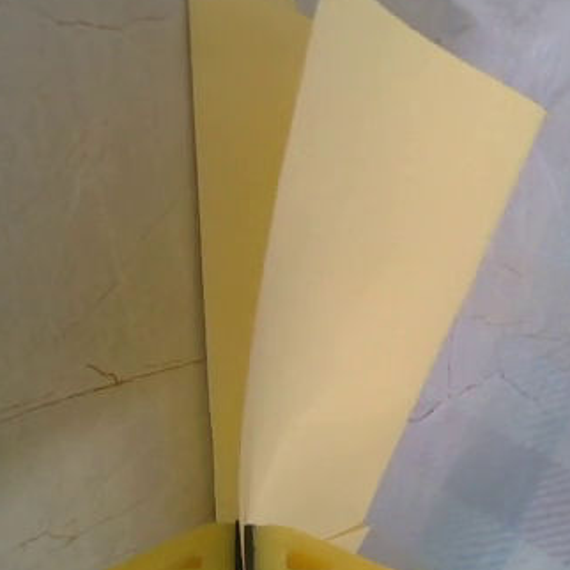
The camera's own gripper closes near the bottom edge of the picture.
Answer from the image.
Is the yellow paper near (246, 25) higher or lower than the gripper's aim point in the wrist camera, and by what distance in inches? Use signs: + is down.
-2.5
how far ahead along the gripper direction is the yellow paper near (246, 25)
In inches, please.
1.5
